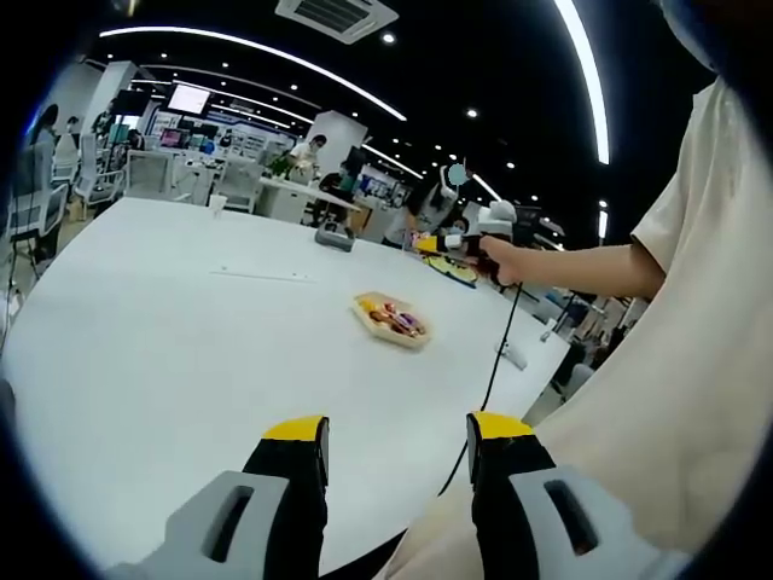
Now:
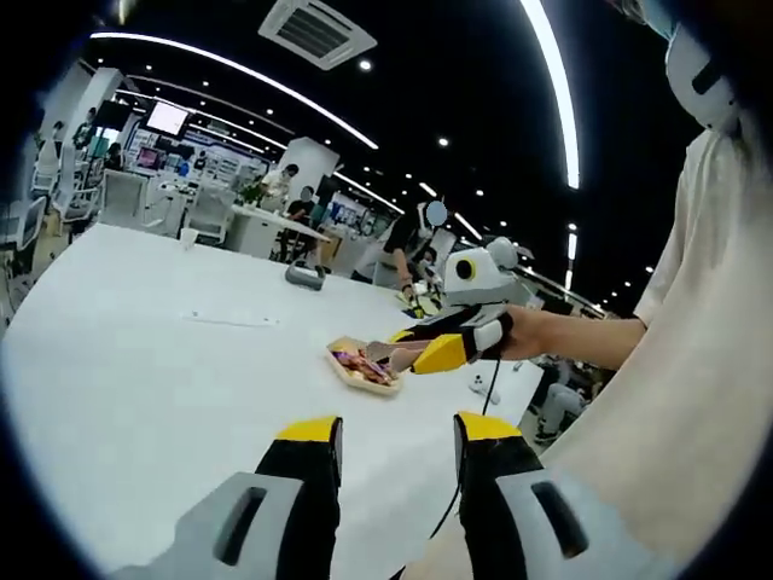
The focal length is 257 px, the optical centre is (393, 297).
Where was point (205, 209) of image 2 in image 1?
[233, 182]
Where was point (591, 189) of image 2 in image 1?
[621, 164]
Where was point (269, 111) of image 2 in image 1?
[294, 87]
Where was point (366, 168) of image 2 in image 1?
[395, 140]
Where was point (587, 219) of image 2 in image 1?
[617, 196]
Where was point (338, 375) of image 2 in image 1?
[365, 325]
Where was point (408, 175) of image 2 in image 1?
[438, 147]
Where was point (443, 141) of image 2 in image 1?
[472, 113]
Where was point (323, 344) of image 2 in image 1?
[350, 297]
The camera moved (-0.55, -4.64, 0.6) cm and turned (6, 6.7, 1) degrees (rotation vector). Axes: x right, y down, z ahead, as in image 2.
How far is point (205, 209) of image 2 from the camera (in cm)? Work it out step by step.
Match in image 1: (233, 182)
Lens distortion: too large to triangulate
Depth ≈ 202.6 cm
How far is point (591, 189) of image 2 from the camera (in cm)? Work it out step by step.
Match in image 1: (621, 164)
Lens distortion: too large to triangulate
Depth ≈ 245.6 cm
